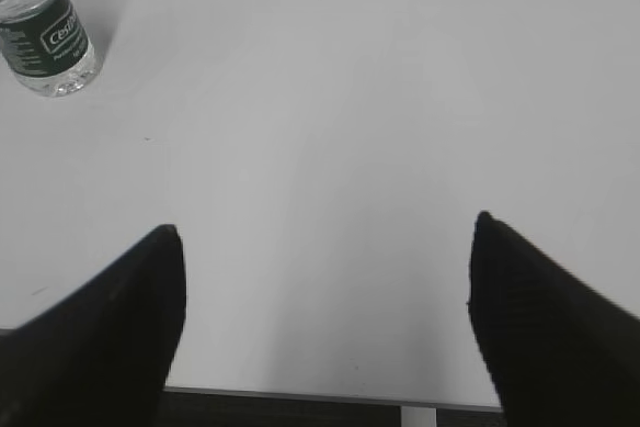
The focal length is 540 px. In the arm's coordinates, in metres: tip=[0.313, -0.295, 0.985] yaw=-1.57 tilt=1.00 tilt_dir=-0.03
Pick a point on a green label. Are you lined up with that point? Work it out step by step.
Green label: at (41, 45)
Spot straight below the gripper: (304, 397)
Gap right in the picture ≈ -0.179 m
Gap up in the picture ≈ 0.211 m
Picture right, in the arm's axes = (cos(yaw), sin(yaw)) = (cos(-1.57), sin(-1.57)) = (0.001, -1.000)
Picture up, in the arm's axes = (-sin(yaw), cos(yaw)) = (1.000, 0.001)
Move = gap right × picture right + gap up × picture up = -0.179 × (0.001, -1.000) + 0.211 × (1.000, 0.001) = (0.211, 0.179) m
New position = tip + move = (0.313, -0.295) + (0.211, 0.179) = (0.524, -0.116) m
Distance to move = √(0.211² + 0.179²) = 0.277 m
Lined up (within 0.02 m)? 0.277 ≥ 0.02, so no
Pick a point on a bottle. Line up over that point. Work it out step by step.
Bottle: at (29, 15)
Spot straight below the gripper: (304, 397)
Gap right in the picture ≈ -0.179 m
Gap up in the picture ≈ 0.215 m
Picture right, in the arm's axes = (cos(yaw), sin(yaw)) = (cos(-1.57), sin(-1.57)) = (0.001, -1.000)
Picture up, in the arm's axes = (-sin(yaw), cos(yaw)) = (1.000, 0.001)
Move = gap right × picture right + gap up × picture up = -0.179 × (0.001, -1.000) + 0.215 × (1.000, 0.001) = (0.215, 0.179) m
New position = tip + move = (0.313, -0.295) + (0.215, 0.179) = (0.528, -0.116) m
Distance to move = √(0.215² + 0.179²) = 0.280 m
Lined up to begin with (within 0.02 m)? 0.280 ≥ 0.02, so no
